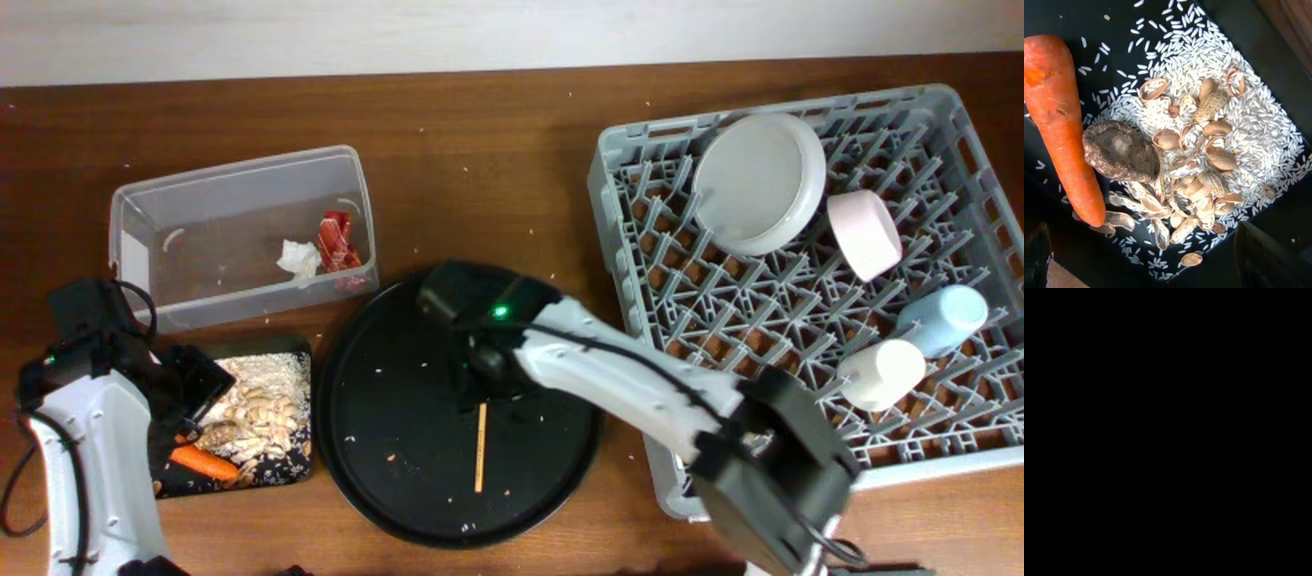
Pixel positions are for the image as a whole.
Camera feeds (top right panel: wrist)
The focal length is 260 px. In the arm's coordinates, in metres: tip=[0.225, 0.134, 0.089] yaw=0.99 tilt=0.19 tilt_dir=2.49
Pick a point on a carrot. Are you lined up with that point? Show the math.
Carrot: pixel (1060, 120)
Where the gripper would land: (1141, 166)
Gap right in the picture ~ -0.047 m
Gap up in the picture ~ 0.030 m
Picture right, in the arm's axes = (cos(yaw), sin(yaw)) = (cos(0.99), sin(0.99)) = (0.549, 0.836)
Picture up, in the arm's axes = (-sin(yaw), cos(yaw)) = (-0.836, 0.549)
Move = gap right * picture right + gap up * picture up = -0.047 * (0.549, 0.836) + 0.030 * (-0.836, 0.549) = (-0.051, -0.023) m
New position = tip + move = (0.225, 0.134) + (-0.051, -0.023) = (0.174, 0.111) m
Length of the move = sqrt((-0.051)**2 + (-0.023)**2) = 0.056 m
Lined up (within 0.02 m)? 0.056 >= 0.02, so no
